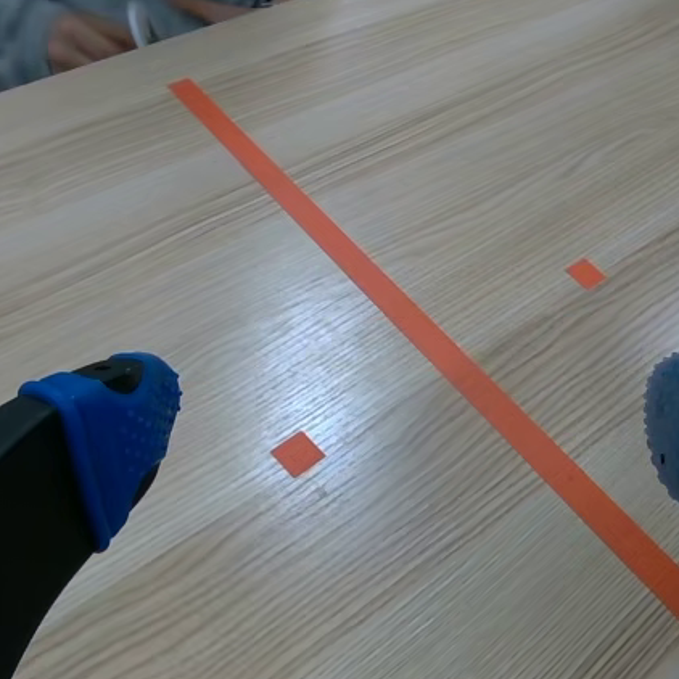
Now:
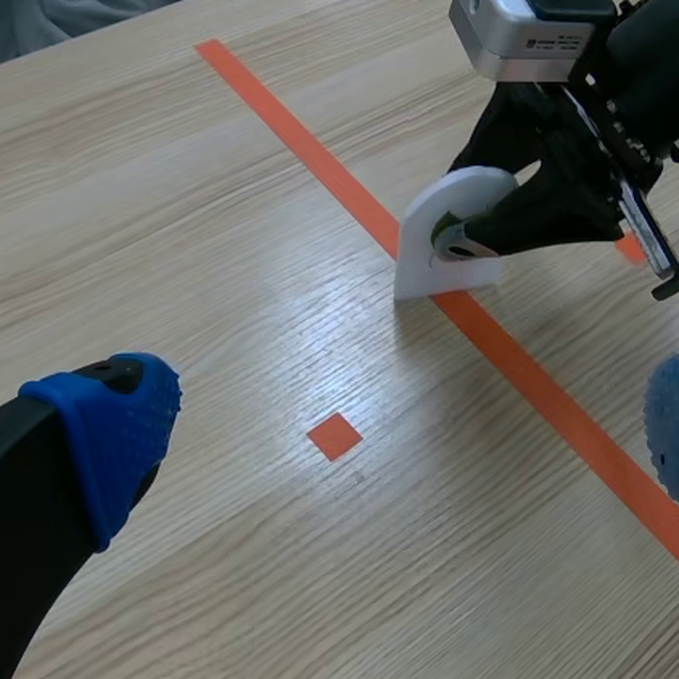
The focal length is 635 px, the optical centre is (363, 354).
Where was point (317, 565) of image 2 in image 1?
[279, 579]
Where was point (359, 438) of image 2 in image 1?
[322, 455]
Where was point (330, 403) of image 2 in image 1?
[294, 421]
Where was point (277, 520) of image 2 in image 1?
[240, 536]
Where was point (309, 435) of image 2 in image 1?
[273, 453]
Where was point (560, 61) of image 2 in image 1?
moved
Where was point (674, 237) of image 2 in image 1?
[624, 263]
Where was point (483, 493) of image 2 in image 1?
[442, 507]
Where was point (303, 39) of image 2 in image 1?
[272, 79]
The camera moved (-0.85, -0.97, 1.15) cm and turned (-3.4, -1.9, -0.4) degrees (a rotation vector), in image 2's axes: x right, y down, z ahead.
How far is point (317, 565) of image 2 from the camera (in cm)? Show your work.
In image 1: (279, 579)
Lens distortion: small
Without the rotation = (279, 579) rotated by (3.4, 1.9, 0.4) degrees = (300, 536)
Parallax in y = 536 - 565 = -29 px
Pixels from centre = 536 - 354 = 182 px
Depth = (focal length * move down - pixels from centre * move ahead) / parallax = (635 * (-0.97) - 182 * 1.15) / (-29) = (-615.95 - 209.3) / (-29) = -825.25 / (-29) = 28.5 cm
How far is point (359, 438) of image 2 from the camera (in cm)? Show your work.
In image 1: (322, 455)
Lens distortion: small
Without the rotation = (322, 455) rotated by (3.4, 1.9, 0.4) degrees = (343, 416)
Parallax in y = 416 - 438 = -22 px
Pixels from centre = 416 - 354 = 62 px
Depth = (focal length * move down - pixels from centre * move ahead) / parallax = (635 * (-0.97) - 62 * 1.15) / (-22) = (-615.95 - 71.3) / (-22) = -687.25 / (-22) = 31.2 cm
